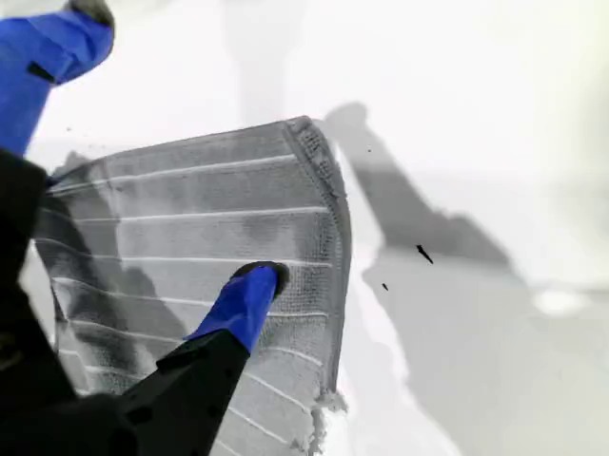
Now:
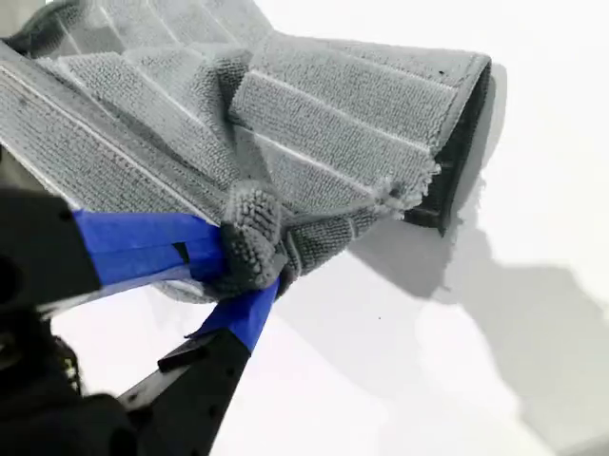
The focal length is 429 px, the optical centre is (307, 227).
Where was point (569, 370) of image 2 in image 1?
out of view
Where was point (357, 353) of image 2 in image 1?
out of view
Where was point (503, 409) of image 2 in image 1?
out of view
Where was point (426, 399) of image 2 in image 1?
out of view
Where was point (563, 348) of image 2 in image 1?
out of view
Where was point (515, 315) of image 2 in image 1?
out of view
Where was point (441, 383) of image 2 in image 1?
out of view
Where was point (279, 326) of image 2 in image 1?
out of view
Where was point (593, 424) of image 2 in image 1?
out of view
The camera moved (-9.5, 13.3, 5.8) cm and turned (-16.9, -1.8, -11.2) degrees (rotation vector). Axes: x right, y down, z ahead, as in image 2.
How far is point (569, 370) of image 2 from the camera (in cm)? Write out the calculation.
Match in image 1: out of view, so can't triangulate
Depth by eye ≈ 19.6 cm
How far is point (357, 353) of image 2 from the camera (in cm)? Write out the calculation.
Match in image 1: out of view, so can't triangulate
Depth by eye ≈ 27.8 cm
